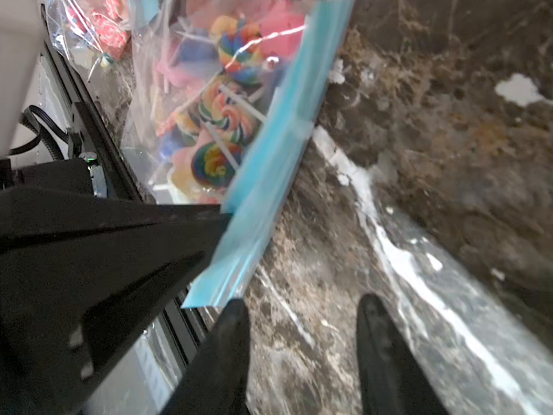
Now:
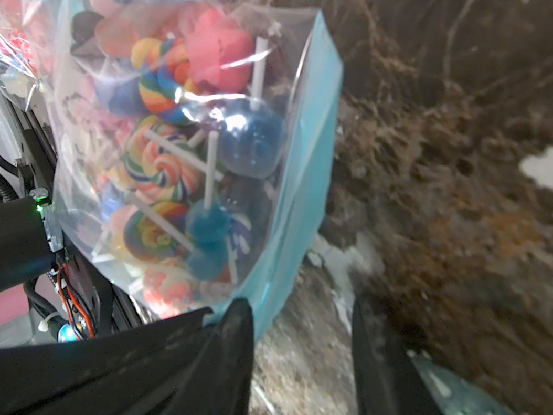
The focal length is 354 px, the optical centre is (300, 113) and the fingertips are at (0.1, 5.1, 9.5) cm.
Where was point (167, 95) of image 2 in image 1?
[238, 59]
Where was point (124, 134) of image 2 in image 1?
[195, 88]
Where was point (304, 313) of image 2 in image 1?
[330, 226]
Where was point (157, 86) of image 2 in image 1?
[232, 51]
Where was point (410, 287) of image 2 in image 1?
[416, 188]
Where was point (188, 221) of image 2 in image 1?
[242, 157]
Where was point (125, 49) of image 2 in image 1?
[208, 23]
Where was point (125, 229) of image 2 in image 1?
[191, 161]
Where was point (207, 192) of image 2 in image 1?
[260, 135]
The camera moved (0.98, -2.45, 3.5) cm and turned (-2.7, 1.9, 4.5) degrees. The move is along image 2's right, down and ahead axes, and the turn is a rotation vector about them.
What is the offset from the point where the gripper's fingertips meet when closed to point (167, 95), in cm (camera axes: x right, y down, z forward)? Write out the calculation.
In image 1: (238, 59)
Lens distortion: small
With the camera's turn undone = (238, 59) rotated by (2.7, -1.9, -4.5) degrees = (221, 47)
Parallax in x = 221 − 167 = 54 px
Pixels from centre = 221 − 300 = -79 px
Depth = (focal length × move right − pixels from centre × move ahead) ÷ parallax = (354 × 0.98 − (-79) × 3.5) ÷ 54 = (346.92 − (-276.5)) ÷ 54 = 623.42 ÷ 54 = 11.5 cm
Right of the camera = (x − centre x) × depth ÷ focal length = (167 − 300) × 11.5 ÷ 354 = -4.3 cm
Down from the camera = (y − centre y) × depth ÷ focal length = (95 − 113) × 11.5 ÷ 354 = -0.6 cm
From the fingertips = (right, down, depth) − fingertips = (-4.3, -0.6, 11.5) − (0.1, 5.1, 9.5) = (-4.4, -5.7, 2.0) cm
Between the fingers? no
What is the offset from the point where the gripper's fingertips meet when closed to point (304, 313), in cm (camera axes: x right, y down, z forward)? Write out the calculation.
In image 1: (330, 226)
Lens distortion: small
With the camera's turn undone = (330, 226) rotated by (2.7, -1.9, -4.5) degrees = (326, 205)
Parallax in y = 205 − 313 = -108 px
Pixels from centre = 205 − 113 = 92 px
Depth = (focal length × move down − pixels from centre × move ahead) ÷ parallax = (354 × (-2.45) − 92 × 3.5) ÷ (-108) = (-867.3 − 322) ÷ (-108) = -1189.3 ÷ (-108) = 11.0 cm
Right of the camera ≈ 0.1 cm
Down from the camera ≈ 5.8 cm
From the fingertips = (right, down, depth) − fingertips = (0.1, 5.8, 11.0) − (0.1, 5.1, 9.5) = (0.0, 0.7, 1.5) cm
Between the fingers? maybe
